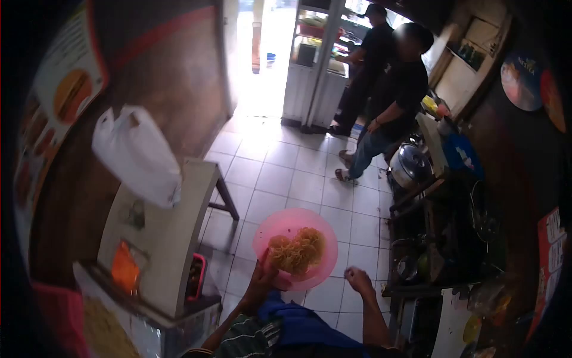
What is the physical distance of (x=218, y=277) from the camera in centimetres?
116.9

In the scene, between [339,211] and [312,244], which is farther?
[339,211]

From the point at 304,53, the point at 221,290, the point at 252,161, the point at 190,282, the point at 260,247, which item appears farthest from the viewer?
the point at 252,161

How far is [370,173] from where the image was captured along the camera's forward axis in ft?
5.727

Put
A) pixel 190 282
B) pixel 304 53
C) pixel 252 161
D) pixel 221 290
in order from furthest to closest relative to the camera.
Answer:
pixel 252 161 > pixel 304 53 > pixel 221 290 > pixel 190 282

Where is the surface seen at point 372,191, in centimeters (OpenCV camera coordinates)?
(77.6, 5.1, 167.7)

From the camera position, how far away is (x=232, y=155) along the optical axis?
1.706 m

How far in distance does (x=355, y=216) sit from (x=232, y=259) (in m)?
1.076

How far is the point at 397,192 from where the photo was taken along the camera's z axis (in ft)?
5.277

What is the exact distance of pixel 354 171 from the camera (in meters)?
1.586

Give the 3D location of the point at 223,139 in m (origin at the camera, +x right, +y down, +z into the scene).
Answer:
(-0.731, -0.489, 1.808)

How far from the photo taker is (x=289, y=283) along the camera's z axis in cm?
40.8

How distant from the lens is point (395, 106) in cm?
89.4

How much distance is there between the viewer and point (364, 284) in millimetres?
485

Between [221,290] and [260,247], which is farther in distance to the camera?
[221,290]

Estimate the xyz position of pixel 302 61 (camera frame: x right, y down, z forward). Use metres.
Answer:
(0.082, -1.073, 1.313)

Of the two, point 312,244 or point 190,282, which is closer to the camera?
point 312,244

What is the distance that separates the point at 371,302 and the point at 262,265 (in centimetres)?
34.1

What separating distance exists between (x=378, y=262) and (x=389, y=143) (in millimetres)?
1051

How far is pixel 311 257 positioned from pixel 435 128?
1.702 m

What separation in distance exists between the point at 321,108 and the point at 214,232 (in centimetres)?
149.0

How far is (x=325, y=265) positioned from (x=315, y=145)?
1.548 metres

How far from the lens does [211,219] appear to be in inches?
53.92
